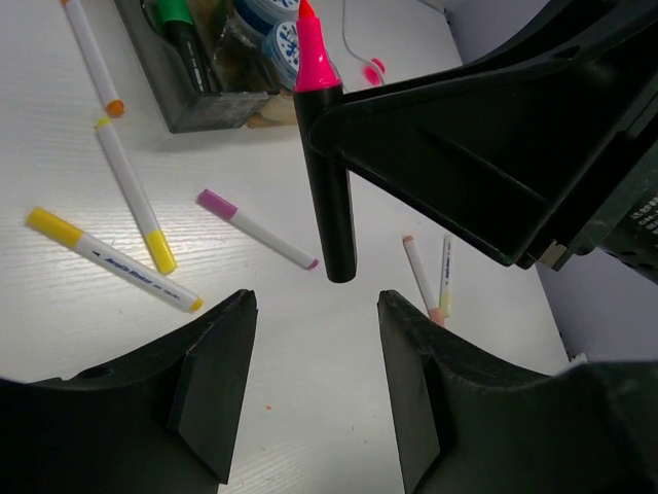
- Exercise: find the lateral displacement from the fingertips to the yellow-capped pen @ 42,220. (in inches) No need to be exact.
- left by 7 in
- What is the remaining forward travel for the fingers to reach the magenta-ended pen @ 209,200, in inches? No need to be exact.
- 6 in
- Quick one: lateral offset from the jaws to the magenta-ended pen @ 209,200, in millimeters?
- left by 95 mm
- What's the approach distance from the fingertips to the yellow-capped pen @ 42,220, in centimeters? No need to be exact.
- 9 cm
